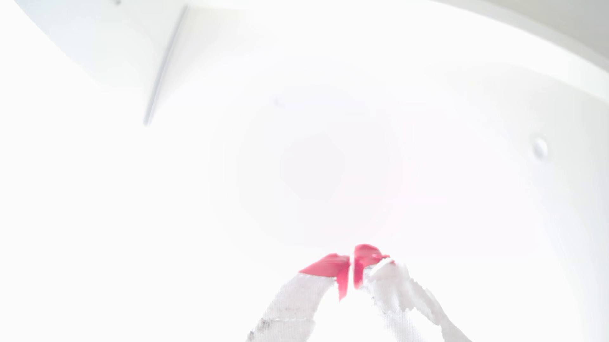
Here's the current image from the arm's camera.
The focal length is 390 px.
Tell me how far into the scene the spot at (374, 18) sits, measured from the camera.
7.1 in.

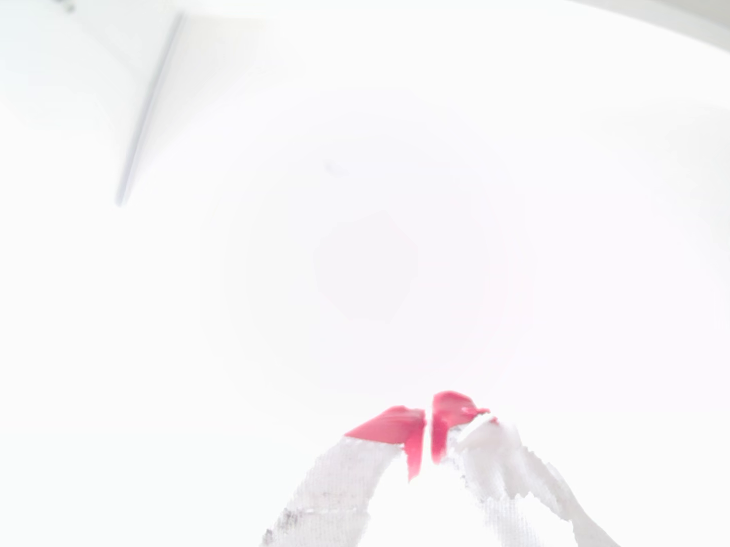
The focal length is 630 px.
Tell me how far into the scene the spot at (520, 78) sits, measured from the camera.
7.2 in.

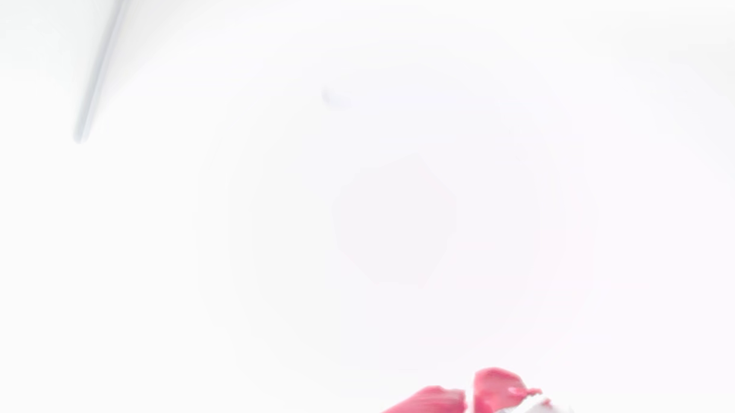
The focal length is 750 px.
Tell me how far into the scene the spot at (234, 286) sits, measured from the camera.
7.0 in.

